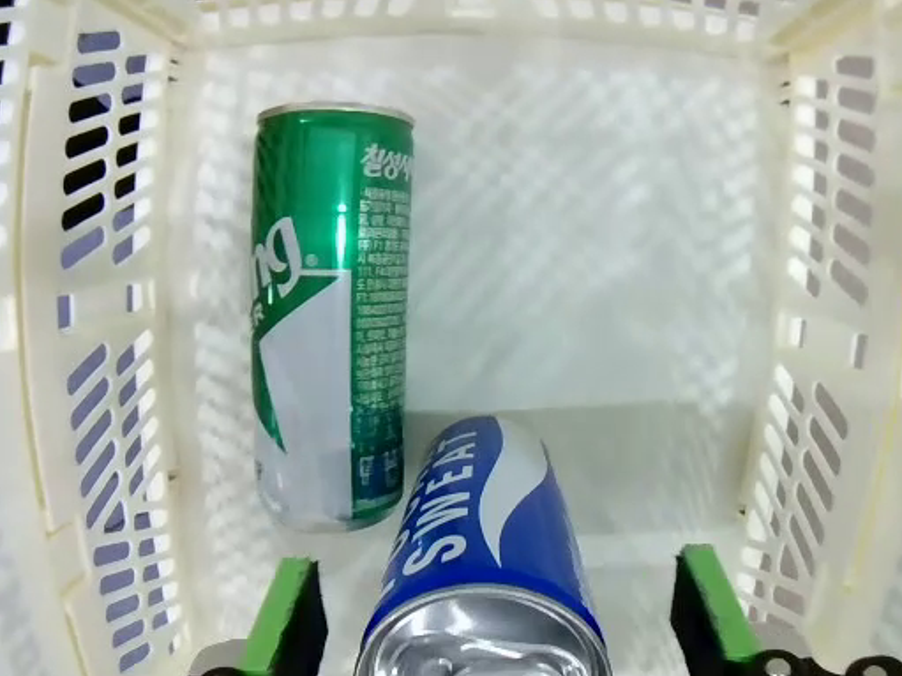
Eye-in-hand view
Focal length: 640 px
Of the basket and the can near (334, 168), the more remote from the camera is the basket.
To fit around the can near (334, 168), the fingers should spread 0.049 m.
